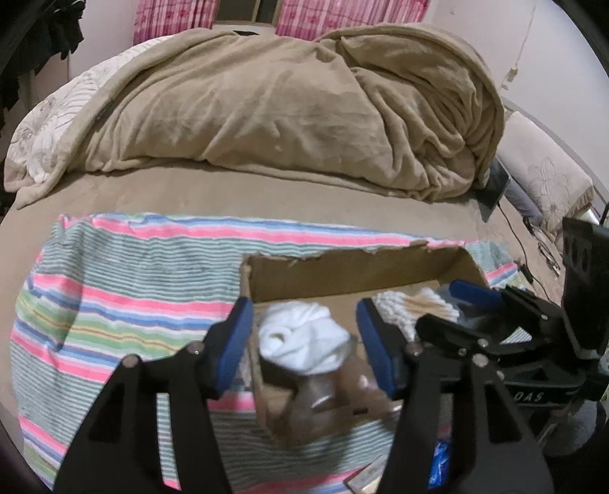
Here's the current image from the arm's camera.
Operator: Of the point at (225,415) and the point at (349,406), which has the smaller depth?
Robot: the point at (349,406)
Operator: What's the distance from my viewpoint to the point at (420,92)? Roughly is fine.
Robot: approx. 0.35 metres
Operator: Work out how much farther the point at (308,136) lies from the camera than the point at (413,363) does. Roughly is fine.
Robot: approx. 0.28 metres
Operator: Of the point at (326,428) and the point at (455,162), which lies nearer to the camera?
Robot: the point at (326,428)
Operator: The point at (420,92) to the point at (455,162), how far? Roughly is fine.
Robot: approx. 0.20 metres
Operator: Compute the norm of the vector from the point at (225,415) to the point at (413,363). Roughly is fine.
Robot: approx. 0.15 metres
